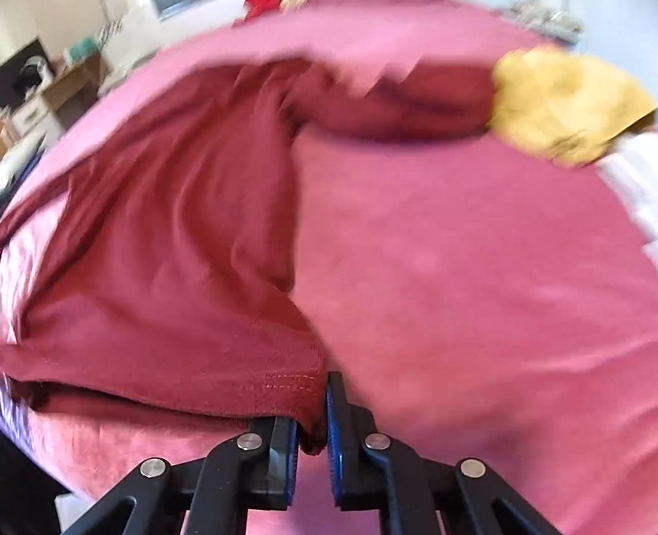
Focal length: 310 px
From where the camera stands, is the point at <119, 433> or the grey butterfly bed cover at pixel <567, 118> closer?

I don't see the grey butterfly bed cover anywhere in the frame.

Check whether the camera can see a dark red long-sleeved shirt.

yes

